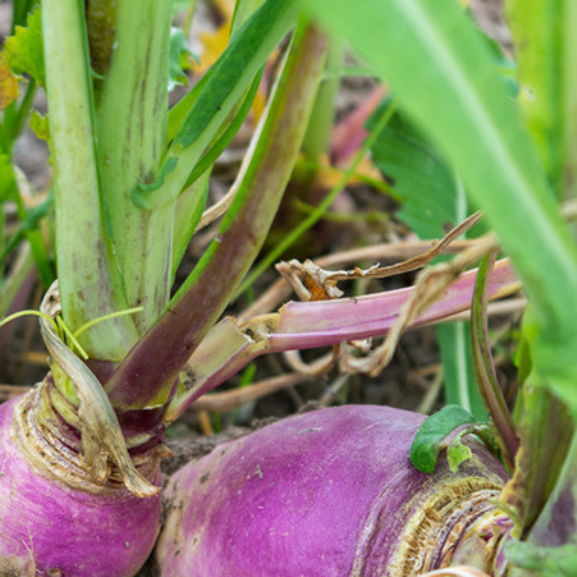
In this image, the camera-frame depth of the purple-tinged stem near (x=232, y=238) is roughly 31.7 cm.
